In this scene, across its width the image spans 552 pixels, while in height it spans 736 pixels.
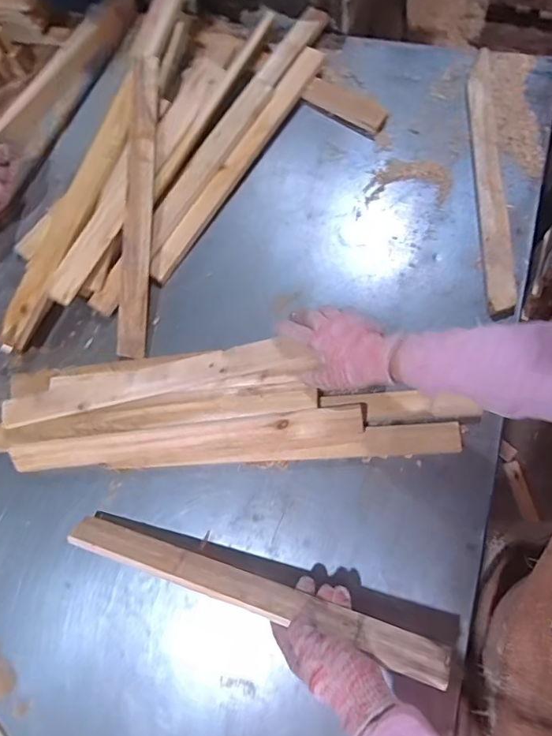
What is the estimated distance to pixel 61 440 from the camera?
0.630m

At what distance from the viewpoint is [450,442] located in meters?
0.589

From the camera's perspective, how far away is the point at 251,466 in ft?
2.061

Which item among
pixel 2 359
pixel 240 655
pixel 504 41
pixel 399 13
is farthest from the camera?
pixel 504 41

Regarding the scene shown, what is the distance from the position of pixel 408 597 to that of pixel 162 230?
1.992 feet

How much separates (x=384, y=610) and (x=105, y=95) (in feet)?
3.164

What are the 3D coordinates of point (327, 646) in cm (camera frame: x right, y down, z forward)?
(5.1, 27.2, 44.6)

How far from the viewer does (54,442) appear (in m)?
0.629

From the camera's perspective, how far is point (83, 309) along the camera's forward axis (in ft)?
2.357

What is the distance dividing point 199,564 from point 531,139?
772 mm

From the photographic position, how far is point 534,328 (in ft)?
1.413

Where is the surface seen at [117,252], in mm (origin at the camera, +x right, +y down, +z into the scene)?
(-229, -167, 686)

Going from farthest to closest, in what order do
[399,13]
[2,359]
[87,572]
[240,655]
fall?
[399,13] > [2,359] > [87,572] > [240,655]

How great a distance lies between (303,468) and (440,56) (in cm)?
70.4

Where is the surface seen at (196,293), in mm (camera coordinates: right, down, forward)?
(-118, -111, 704)

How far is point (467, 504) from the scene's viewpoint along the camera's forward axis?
578mm

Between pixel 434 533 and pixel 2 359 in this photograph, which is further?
pixel 2 359

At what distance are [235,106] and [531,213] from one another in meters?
0.479

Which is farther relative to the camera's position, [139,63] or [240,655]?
[139,63]

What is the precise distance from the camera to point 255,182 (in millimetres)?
750

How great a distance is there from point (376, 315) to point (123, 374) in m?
0.361

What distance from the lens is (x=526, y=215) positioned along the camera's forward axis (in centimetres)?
66.7
